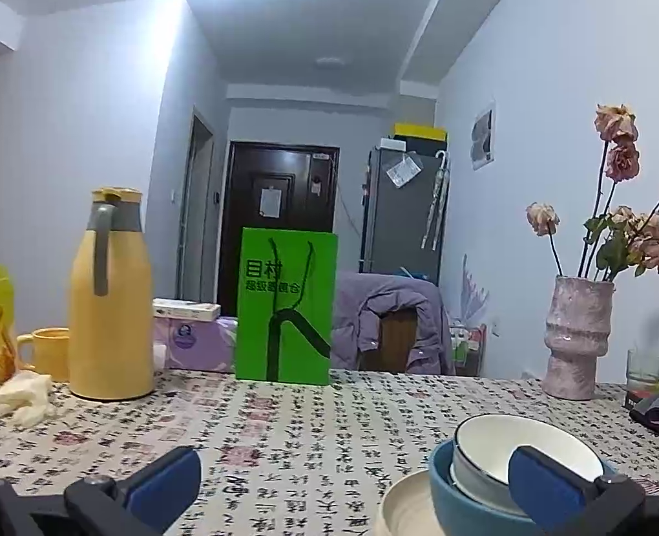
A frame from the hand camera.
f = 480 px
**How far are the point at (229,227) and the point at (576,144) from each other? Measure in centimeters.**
423.8 cm

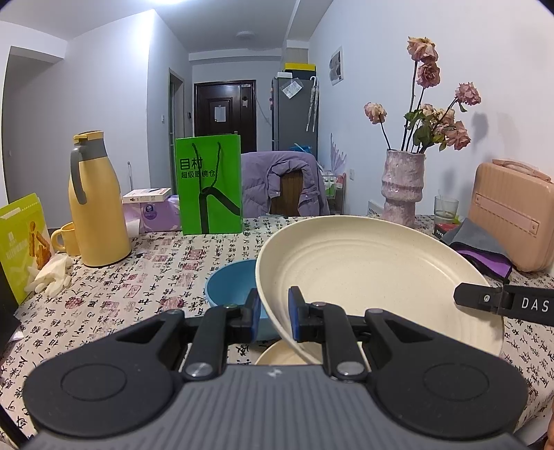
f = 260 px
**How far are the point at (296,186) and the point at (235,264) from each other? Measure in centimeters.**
104.8 cm

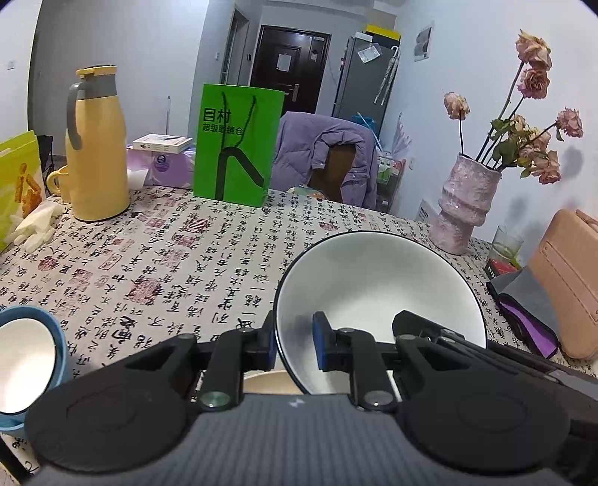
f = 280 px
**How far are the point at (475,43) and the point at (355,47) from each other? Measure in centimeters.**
183.7 cm

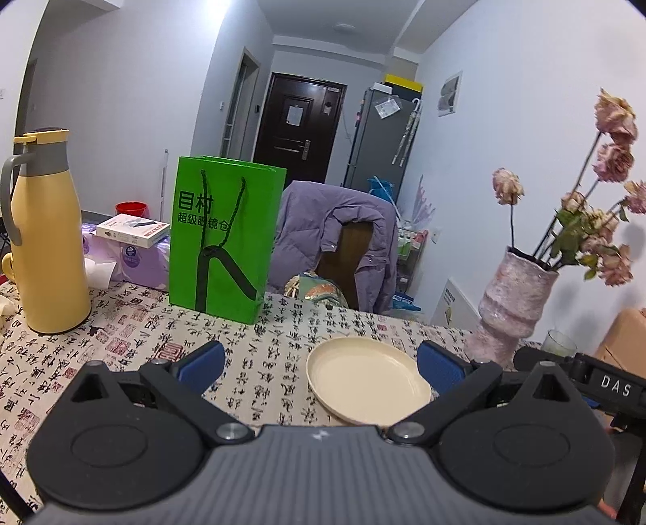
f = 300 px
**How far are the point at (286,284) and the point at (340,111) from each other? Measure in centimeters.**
409.7 cm

